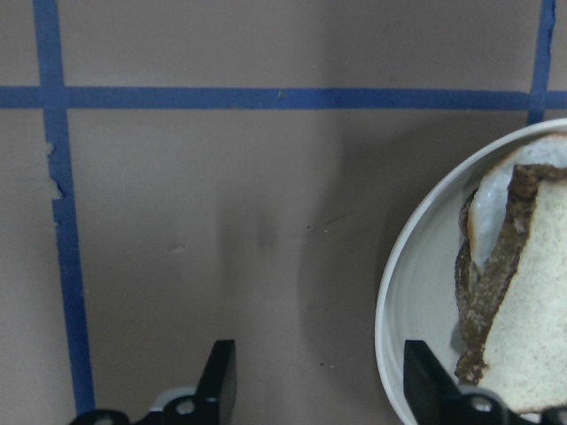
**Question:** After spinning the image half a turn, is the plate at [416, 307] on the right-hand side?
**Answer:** no

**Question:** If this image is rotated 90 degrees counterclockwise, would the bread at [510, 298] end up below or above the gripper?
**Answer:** above

